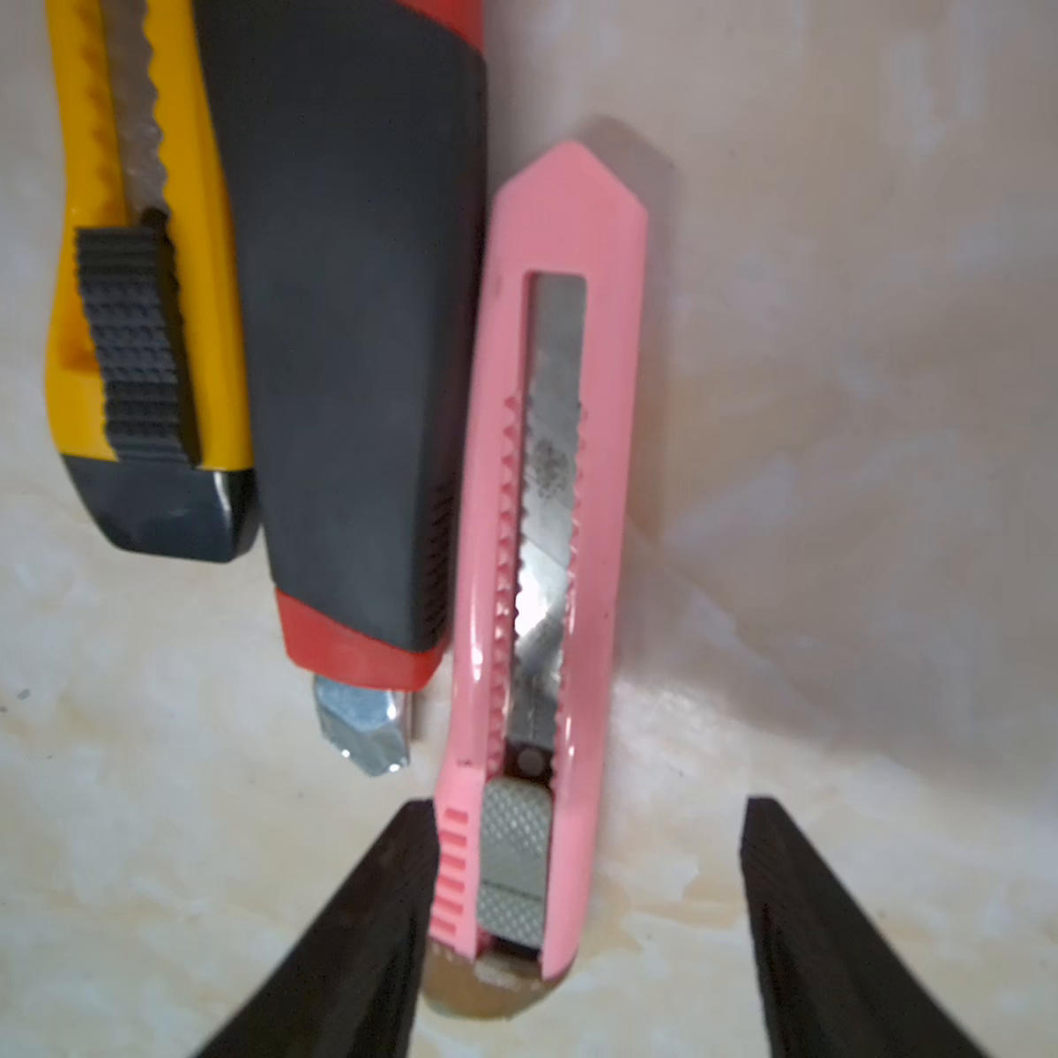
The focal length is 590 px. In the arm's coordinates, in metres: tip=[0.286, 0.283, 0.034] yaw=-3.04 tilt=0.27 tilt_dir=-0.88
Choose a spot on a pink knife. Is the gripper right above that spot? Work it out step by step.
Pink knife: at (539, 514)
Spot straight below the gripper: (600, 798)
Gap right in the picture ≈ -0.012 m
Gap up in the picture ≈ 0.046 m
Picture right, in the arm's axes = (cos(yaw), sin(yaw)) = (cos(-3.04), sin(-3.04)) = (-0.995, -0.101)
Picture up, in the arm's axes = (-sin(yaw), cos(yaw)) = (0.101, -0.995)
Move = gap right · picture right + gap up · picture up = -0.012 · (-0.995, -0.101) + 0.046 · (0.101, -0.995) = (0.017, -0.045) m
Target = tip + move = (0.286, 0.283) + (0.017, -0.045) = (0.303, 0.238) m
Distance to move = √(0.017² + (-0.045)²) = 0.048 m
Lined up (within 0.02 m)? 0.048 ≥ 0.02, so no
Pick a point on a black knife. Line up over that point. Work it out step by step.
Black knife: at (356, 367)
Spot straight below the gripper: (600, 798)
Gap right in the picture ≈ -0.038 m
Gap up in the picture ≈ 0.069 m
Picture right, in the arm's axes = (cos(yaw), sin(yaw)) = (cos(-3.04), sin(-3.04)) = (-0.995, -0.101)
Picture up, in the arm's axes = (-sin(yaw), cos(yaw)) = (0.101, -0.995)
Move = gap right · picture right + gap up · picture up = -0.038 · (-0.995, -0.101) + 0.069 · (0.101, -0.995) = (0.045, -0.065) m
Target = tip + move = (0.286, 0.283) + (0.045, -0.065) = (0.331, 0.218) m
Distance to move = √(0.045² + (-0.065)²) = 0.079 m
Lined up before the move (within 0.02 m)? 0.079 ≥ 0.02, so no
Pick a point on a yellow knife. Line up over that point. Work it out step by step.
Yellow knife: at (155, 275)
Spot straight below the gripper: (600, 798)
Gap right in the picture ≈ -0.068 m
Gap up in the picture ≈ 0.081 m
Picture right, in the arm's axes = (cos(yaw), sin(yaw)) = (cos(-3.04), sin(-3.04)) = (-0.995, -0.101)
Picture up, in the arm's axes = (-sin(yaw), cos(yaw)) = (0.101, -0.995)
Move = gap right · picture right + gap up · picture up = -0.068 · (-0.995, -0.101) + 0.081 · (0.101, -0.995) = (0.076, -0.074) m
Target = tip + move = (0.286, 0.283) + (0.076, -0.074) = (0.362, 0.209) m
Distance to move = √(0.076² + (-0.074)²) = 0.106 m
Lined up before the move (within 0.02 m)? 0.106 ≥ 0.02, so no
